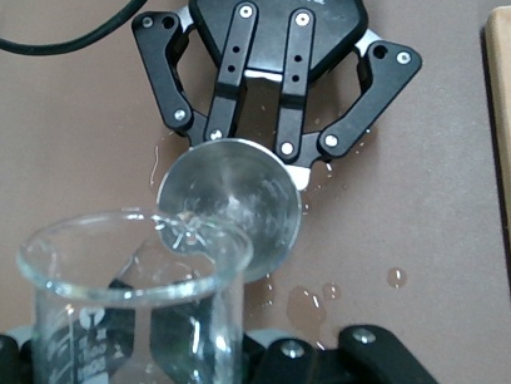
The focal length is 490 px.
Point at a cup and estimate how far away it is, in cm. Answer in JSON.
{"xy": [138, 338], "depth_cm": 10.5}
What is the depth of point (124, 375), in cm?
10.2
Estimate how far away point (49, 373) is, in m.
0.098
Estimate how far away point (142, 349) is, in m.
0.105
